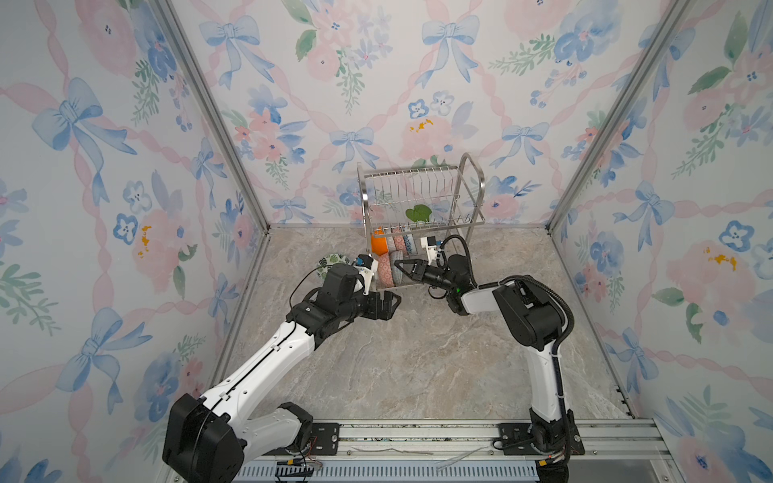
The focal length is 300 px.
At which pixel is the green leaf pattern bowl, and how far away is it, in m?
(324, 262), 1.060 m
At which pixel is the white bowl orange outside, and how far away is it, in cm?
(380, 247), 100.9 cm
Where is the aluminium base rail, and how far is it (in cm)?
(616, 441), 76.9 cm
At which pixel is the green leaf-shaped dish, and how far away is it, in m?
(420, 212), 0.882 m
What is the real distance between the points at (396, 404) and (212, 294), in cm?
64.1
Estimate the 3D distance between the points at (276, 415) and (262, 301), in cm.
47.9
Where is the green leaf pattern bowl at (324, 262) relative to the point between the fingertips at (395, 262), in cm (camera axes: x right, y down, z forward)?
-24.9, 0.2, 12.6
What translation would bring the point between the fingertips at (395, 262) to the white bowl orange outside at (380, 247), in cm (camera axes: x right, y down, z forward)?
-5.0, -4.9, 7.5
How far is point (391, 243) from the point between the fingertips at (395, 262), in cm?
9.5
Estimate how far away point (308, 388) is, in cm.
83.4
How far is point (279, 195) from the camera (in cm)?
115.6
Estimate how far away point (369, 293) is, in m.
0.69
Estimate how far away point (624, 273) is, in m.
0.90
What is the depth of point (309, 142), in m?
1.00
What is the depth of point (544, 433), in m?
0.66
